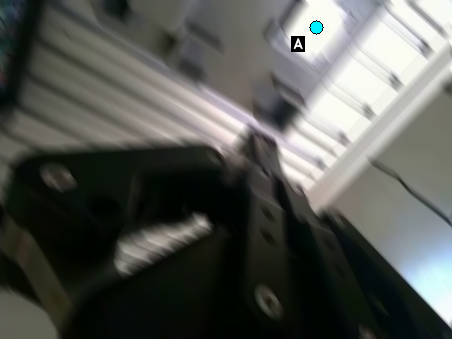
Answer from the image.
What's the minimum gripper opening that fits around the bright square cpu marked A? 4.3 cm
